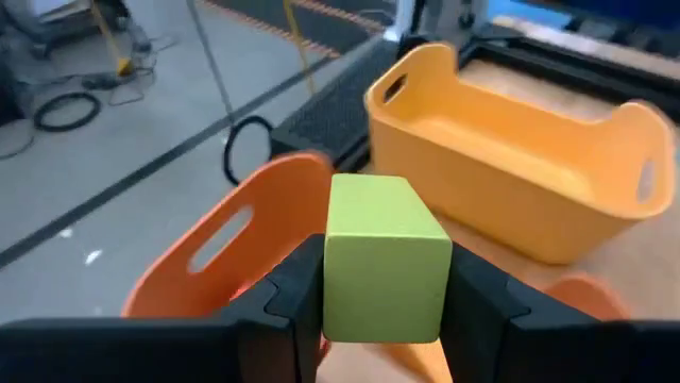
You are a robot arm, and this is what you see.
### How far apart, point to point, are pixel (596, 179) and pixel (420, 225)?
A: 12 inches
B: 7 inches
A

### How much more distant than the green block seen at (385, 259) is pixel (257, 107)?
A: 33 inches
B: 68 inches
B

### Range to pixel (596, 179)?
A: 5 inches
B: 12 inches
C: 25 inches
B

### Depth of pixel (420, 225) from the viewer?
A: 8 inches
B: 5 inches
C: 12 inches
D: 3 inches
D

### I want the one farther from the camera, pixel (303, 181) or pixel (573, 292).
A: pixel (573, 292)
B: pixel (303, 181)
B

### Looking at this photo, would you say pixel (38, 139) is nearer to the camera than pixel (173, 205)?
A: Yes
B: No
B

